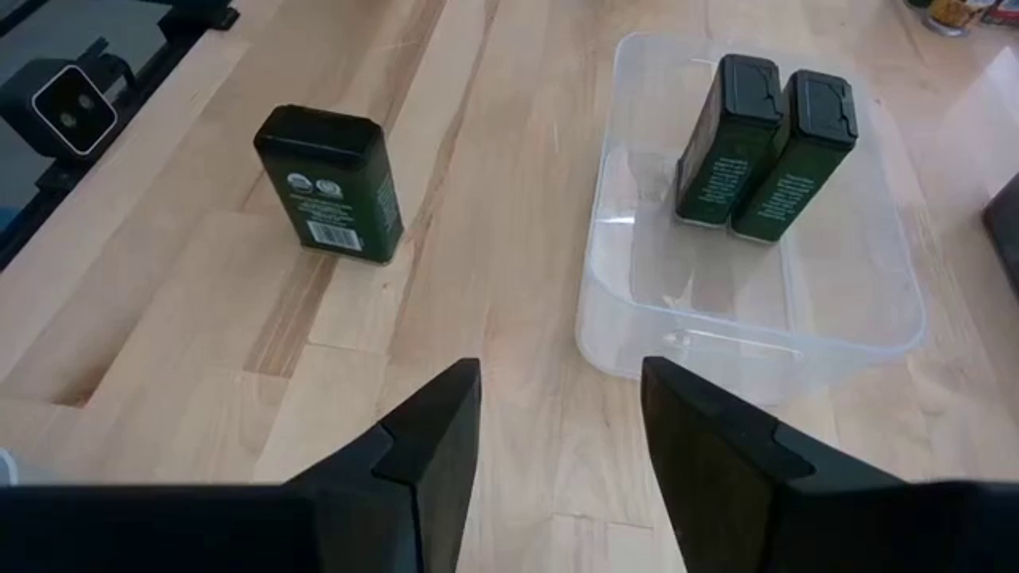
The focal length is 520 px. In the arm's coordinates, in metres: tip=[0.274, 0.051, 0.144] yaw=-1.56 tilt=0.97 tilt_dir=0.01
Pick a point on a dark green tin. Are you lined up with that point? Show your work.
Dark green tin: pixel (320, 148)
Where the gripper would land if lowered vertically: (535, 520)
Offset right in the image ~ -0.099 m
Offset up in the image ~ 0.142 m
Image right, in the arm's axes = (cos(yaw), sin(yaw)) = (cos(-1.56), sin(-1.56)) = (0.011, -1.000)
Image up, in the arm's axes = (-sin(yaw), cos(yaw)) = (1.000, 0.011)
Move = offset right * image right + offset up * image up = -0.099 * (0.011, -1.000) + 0.142 * (1.000, 0.011) = (0.141, 0.101) m
Target = tip + move = (0.274, 0.051) + (0.141, 0.101) = (0.415, 0.152) m
Length of the move = sqrt(0.141**2 + 0.101**2) = 0.173 m
Lined up (within 0.02 m)? 0.173 >= 0.02, so no
